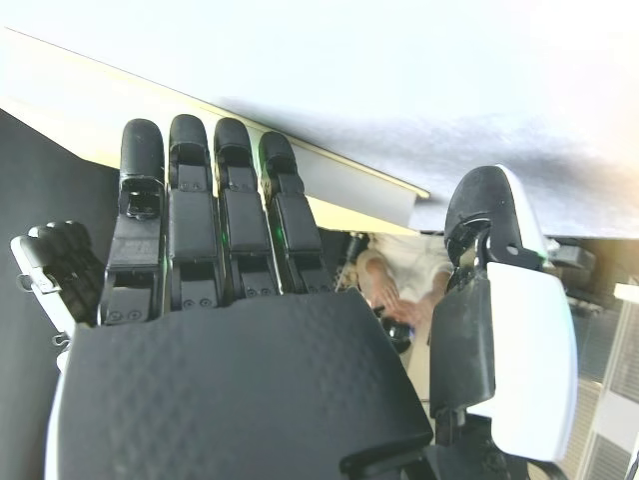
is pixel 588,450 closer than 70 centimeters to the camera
Nope

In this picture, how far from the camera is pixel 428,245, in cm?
129.6 centimeters

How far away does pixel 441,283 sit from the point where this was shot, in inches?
49.0 inches

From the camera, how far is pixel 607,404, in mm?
1326 millimeters

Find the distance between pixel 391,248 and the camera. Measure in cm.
134.0 centimeters

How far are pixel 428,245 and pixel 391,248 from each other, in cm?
14.9 centimeters

